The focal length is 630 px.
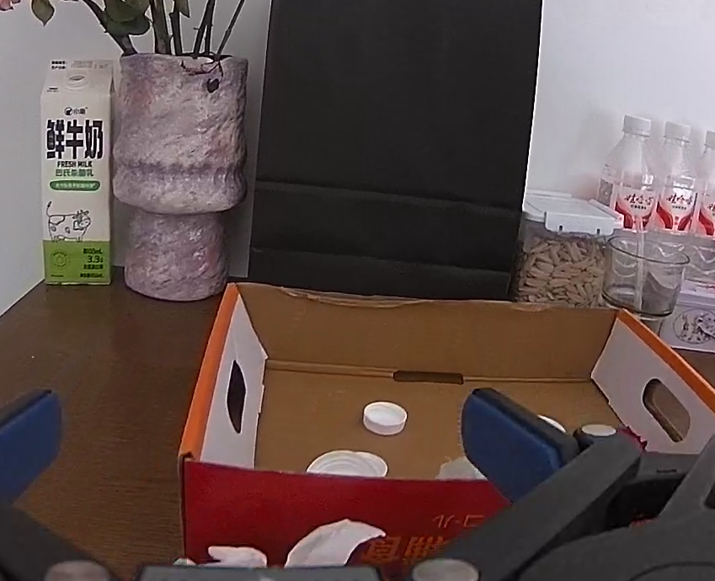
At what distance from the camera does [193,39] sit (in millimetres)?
579

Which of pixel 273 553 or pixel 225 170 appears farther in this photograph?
pixel 225 170

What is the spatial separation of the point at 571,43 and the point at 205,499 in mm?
607

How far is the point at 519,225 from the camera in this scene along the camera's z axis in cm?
59.4

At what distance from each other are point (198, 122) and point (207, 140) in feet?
0.061

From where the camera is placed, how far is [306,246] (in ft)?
1.937

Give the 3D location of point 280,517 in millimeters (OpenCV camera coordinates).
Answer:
(-33, 105, 275)

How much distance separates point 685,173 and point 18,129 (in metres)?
0.785

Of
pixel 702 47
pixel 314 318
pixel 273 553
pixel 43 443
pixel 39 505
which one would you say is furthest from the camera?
pixel 702 47

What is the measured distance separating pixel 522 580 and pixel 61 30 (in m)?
0.721

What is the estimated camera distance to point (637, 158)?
64.5cm

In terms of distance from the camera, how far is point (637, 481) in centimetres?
9.0

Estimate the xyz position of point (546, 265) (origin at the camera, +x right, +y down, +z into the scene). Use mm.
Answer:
(189, -22, 608)

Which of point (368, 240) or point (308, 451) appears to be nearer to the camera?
point (308, 451)

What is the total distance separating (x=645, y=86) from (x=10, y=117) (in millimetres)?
749

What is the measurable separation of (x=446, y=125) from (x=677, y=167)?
1.013 feet

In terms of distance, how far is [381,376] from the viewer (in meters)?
0.505

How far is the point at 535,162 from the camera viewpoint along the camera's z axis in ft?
2.247

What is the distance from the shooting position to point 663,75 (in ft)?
2.143

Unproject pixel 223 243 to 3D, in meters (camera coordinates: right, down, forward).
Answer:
(-0.135, -0.047, 0.628)

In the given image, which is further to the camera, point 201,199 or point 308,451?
point 201,199

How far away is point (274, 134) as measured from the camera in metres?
0.556

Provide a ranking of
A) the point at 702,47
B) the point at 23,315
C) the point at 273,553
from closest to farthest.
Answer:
the point at 273,553, the point at 23,315, the point at 702,47
